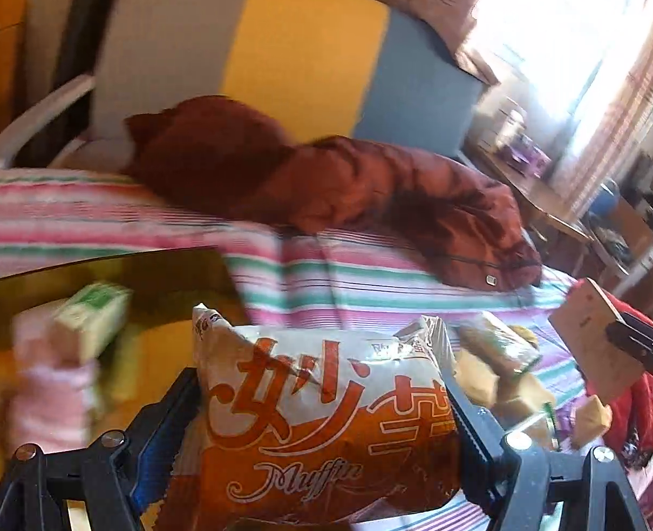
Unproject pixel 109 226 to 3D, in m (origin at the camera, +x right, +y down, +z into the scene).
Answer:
(-0.232, -0.045, 0.301)

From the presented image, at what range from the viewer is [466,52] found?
0.781m

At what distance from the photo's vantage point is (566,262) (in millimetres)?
1225

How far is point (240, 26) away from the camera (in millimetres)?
662

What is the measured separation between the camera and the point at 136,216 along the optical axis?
323 mm

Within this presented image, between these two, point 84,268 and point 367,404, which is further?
point 84,268

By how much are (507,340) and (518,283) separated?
18.2cm

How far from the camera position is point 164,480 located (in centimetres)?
6.6

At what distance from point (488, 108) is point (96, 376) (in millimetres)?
1370

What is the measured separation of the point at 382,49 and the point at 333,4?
0.611 ft

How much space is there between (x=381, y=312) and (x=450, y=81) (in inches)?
33.21

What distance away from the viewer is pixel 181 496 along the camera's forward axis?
0.065 meters

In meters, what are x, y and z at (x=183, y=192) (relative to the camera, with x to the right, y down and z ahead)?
(-0.159, -0.083, 0.341)

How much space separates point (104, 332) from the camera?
0.638 feet

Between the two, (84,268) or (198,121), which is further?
(198,121)

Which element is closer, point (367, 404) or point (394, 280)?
point (367, 404)

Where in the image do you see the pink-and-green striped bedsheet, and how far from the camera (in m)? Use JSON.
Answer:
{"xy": [51, 221], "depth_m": 0.275}

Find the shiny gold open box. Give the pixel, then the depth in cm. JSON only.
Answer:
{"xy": [171, 274], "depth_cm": 25.7}

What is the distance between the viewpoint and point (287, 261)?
0.364m
